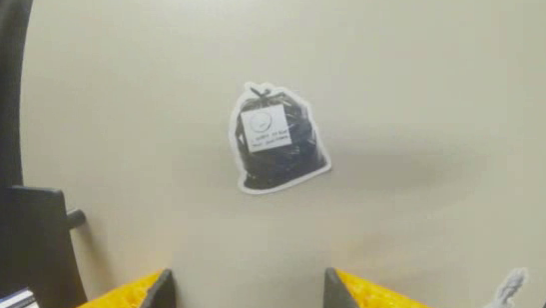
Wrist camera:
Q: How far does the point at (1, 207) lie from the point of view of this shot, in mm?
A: Somewhere near 535 millimetres.
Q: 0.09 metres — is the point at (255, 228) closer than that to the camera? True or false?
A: false
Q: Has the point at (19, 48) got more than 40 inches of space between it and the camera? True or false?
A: false
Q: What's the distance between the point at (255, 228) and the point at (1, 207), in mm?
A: Around 714 millimetres.
